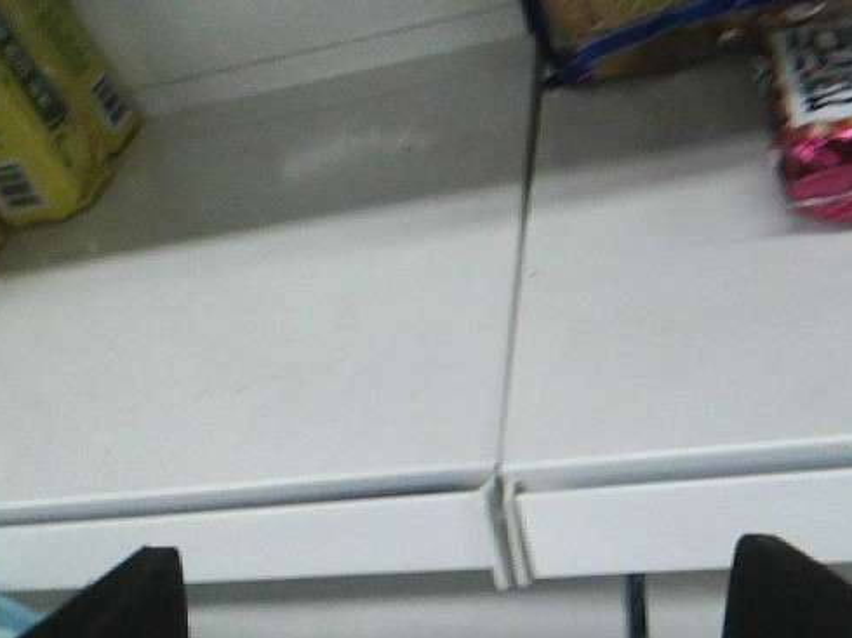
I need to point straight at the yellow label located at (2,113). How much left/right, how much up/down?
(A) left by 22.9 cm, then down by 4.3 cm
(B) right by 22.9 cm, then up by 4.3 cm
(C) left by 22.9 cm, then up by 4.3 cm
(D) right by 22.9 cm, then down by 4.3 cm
(C) left by 22.9 cm, then up by 4.3 cm
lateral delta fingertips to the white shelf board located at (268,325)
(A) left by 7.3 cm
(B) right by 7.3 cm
(A) left by 7.3 cm
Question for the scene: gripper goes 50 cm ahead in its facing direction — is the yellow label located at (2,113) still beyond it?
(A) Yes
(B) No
(B) No
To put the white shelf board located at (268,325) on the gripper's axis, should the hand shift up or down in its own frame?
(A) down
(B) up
(A) down
